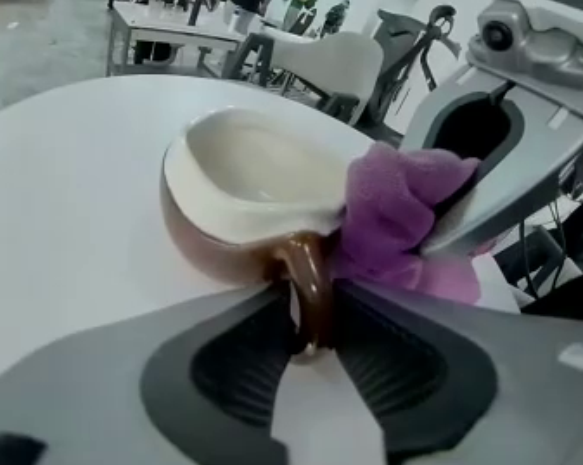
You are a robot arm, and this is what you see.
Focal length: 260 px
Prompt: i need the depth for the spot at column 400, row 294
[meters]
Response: 0.087

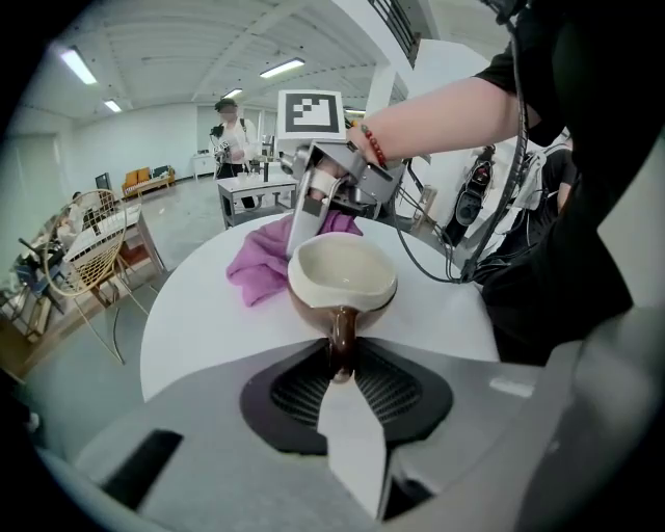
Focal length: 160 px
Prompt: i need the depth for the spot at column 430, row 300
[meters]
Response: 0.210

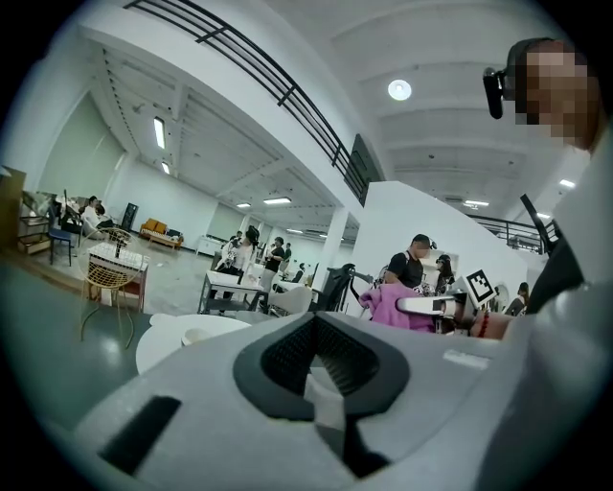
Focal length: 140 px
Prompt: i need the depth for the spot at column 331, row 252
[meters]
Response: 2.738

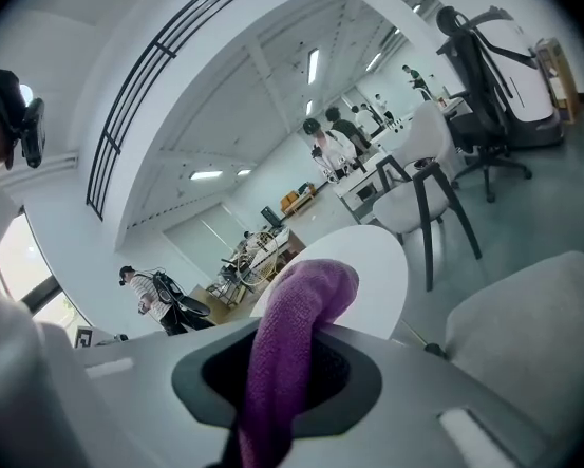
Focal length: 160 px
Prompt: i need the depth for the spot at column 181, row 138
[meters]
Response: 1.929

